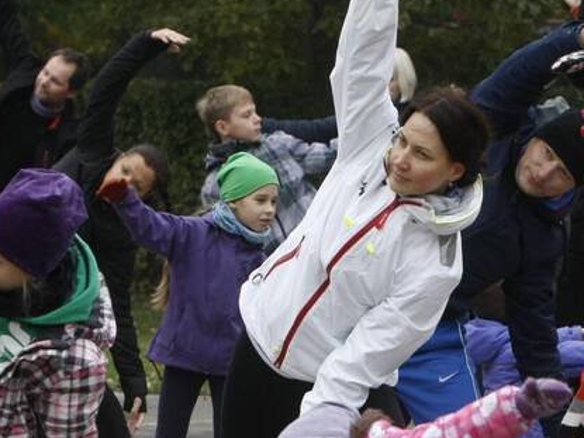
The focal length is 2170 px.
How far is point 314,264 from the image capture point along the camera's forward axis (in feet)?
21.1

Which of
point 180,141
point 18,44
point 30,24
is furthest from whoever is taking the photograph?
point 30,24

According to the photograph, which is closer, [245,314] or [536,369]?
[245,314]

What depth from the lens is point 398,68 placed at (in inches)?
419

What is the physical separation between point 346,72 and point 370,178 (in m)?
0.33

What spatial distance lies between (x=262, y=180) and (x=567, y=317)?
1.79 meters

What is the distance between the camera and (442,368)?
745cm

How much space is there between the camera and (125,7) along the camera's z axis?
24.5m

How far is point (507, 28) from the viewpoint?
2254 cm

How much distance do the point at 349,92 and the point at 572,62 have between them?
744 mm

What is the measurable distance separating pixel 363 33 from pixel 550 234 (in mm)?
1628

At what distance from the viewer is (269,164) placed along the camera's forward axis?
10814 mm

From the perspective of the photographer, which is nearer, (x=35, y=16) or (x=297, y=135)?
(x=297, y=135)

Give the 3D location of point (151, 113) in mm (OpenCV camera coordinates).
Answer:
(-1571, -1181, 24652)

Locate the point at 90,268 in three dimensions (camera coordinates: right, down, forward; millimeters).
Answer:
(-570, 141, 6249)

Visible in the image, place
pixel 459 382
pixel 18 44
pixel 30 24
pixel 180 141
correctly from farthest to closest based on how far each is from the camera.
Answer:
pixel 30 24 > pixel 180 141 > pixel 18 44 > pixel 459 382

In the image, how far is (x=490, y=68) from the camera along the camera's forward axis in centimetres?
2355

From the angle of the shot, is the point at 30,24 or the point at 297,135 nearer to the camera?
the point at 297,135

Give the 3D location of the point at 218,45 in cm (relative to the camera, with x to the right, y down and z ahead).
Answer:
(-78, -186, 2364)

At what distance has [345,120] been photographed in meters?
6.56

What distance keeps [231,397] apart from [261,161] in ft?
12.3

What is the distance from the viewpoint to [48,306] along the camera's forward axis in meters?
6.11

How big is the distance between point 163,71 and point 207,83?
7.09 ft
